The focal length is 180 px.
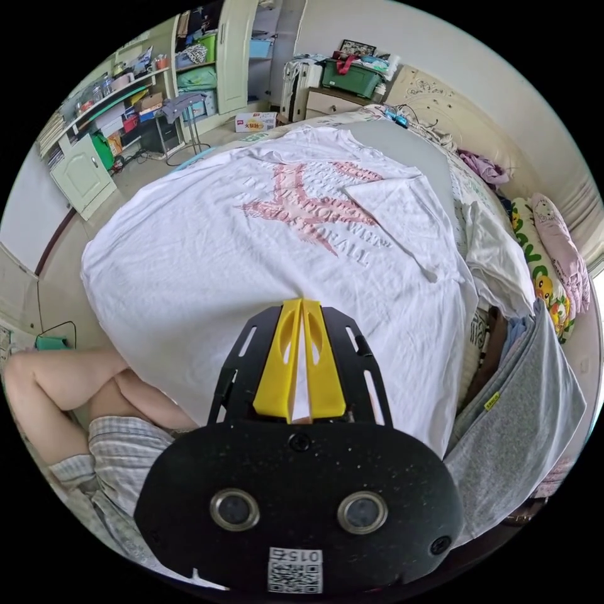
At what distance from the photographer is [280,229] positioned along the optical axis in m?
0.236

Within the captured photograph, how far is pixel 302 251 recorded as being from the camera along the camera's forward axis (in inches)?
8.97

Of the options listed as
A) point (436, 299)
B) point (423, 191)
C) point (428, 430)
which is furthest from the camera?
point (423, 191)

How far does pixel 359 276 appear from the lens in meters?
0.228

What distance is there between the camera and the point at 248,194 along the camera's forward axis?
0.254 meters

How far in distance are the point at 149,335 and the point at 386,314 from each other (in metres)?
0.302

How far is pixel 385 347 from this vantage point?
201mm

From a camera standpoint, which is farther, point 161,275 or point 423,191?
point 423,191

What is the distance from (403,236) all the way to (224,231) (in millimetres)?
293

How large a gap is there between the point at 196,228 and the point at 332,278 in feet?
0.685

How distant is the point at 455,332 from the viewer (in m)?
0.225

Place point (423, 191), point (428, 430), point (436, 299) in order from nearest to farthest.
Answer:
point (428, 430) → point (436, 299) → point (423, 191)

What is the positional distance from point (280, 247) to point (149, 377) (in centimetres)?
23.4

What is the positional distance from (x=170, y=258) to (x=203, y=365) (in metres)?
0.151

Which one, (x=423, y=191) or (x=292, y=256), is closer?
(x=292, y=256)

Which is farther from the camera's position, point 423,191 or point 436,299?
point 423,191

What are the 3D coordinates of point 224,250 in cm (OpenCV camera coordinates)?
(-9.9, -7.2, 21.5)

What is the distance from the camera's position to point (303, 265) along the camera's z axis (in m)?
0.222

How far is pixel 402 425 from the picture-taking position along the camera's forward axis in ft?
0.566

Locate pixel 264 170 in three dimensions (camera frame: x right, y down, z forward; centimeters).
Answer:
(-6.8, -26.1, 28.3)

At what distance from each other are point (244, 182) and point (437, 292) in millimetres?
382

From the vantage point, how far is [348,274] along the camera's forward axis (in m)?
0.226

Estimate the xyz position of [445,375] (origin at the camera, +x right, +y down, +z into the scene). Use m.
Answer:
(0.219, 0.106, 0.200)
